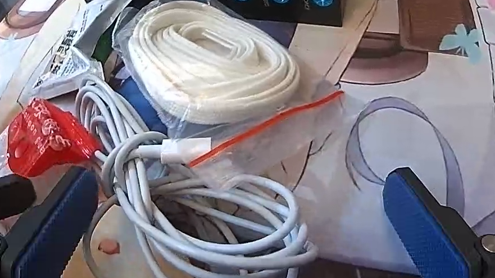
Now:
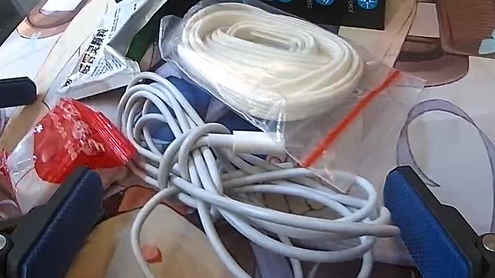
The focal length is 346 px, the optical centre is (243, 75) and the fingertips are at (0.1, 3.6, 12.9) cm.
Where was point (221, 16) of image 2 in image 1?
[172, 14]
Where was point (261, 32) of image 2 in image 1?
[209, 33]
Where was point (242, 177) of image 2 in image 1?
[180, 180]
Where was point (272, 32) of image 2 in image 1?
[218, 34]
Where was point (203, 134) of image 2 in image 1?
[135, 145]
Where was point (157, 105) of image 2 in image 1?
[100, 108]
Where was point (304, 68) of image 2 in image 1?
[244, 73]
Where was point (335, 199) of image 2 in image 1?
[262, 205]
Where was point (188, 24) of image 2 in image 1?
[139, 25]
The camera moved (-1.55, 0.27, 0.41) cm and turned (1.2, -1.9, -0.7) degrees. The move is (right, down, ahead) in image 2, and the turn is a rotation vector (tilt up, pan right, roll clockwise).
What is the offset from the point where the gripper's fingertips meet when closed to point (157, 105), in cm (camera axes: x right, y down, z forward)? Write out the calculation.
In image 1: (100, 108)
Lens distortion: too large to triangulate
Estimated depth ≈ 14.2 cm
Right of the camera = (x - centre x) · depth / focal length = (157 - 243) · 14.2 / 346 = -3.5 cm
Down from the camera = (y - centre y) · depth / focal length = (105 - 75) · 14.2 / 346 = 1.2 cm
Offset = (right, down, depth) - fingertips = (-3.5, 1.2, 14.2) - (0.1, 3.6, 12.9) = (-3.6, -2.4, 1.3) cm
Between the fingers? no
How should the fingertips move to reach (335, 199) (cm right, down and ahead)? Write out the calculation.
In image 1: (262, 205)
Lens distortion: too large to triangulate
Estimated depth ≈ 11.0 cm
Right of the camera ≈ 3.1 cm
Down from the camera ≈ 4.3 cm
Offset = (right, down, depth) - fingertips = (3.1, 4.3, 11.0) - (0.1, 3.6, 12.9) = (3.0, 0.7, -1.9) cm
Between the fingers? maybe
